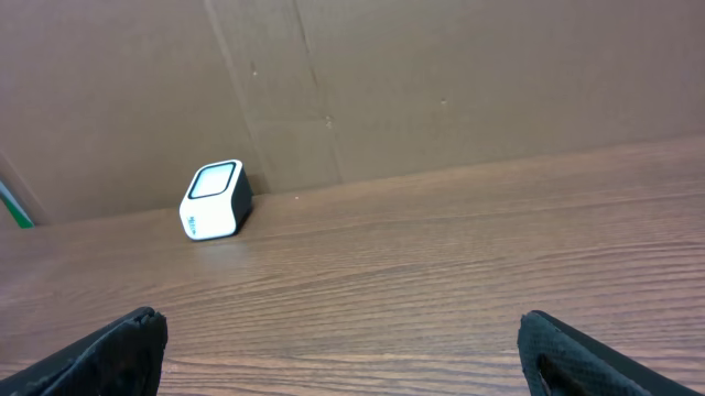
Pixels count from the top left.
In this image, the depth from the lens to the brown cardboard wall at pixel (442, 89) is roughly 55.1 centimeters.
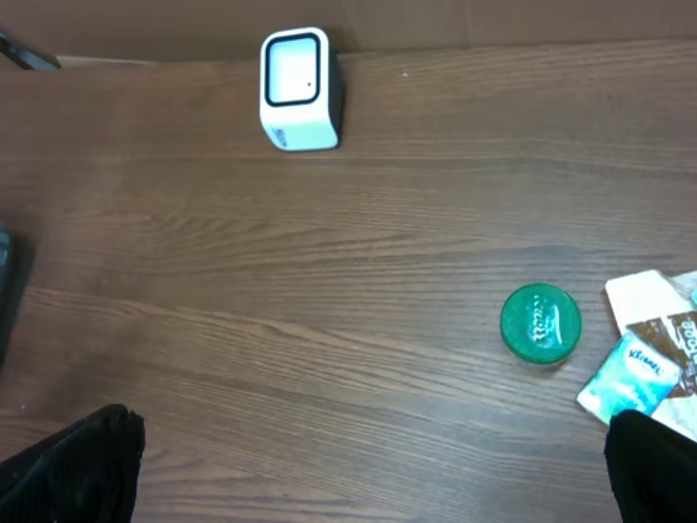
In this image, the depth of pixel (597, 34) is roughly 52.0 centimeters.
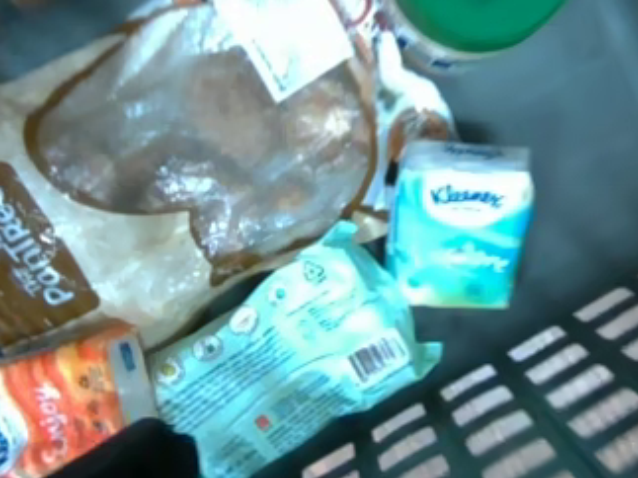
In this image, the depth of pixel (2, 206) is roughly 27.6 centimeters.
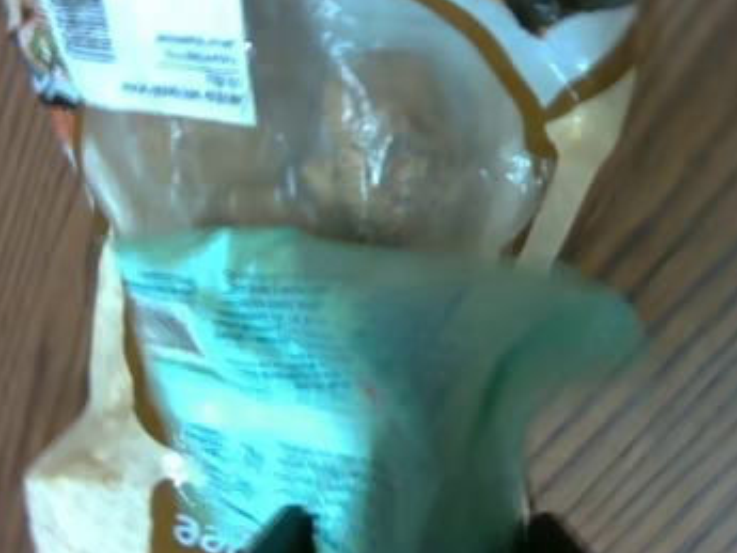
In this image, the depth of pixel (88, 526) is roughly 20.0 centimeters.
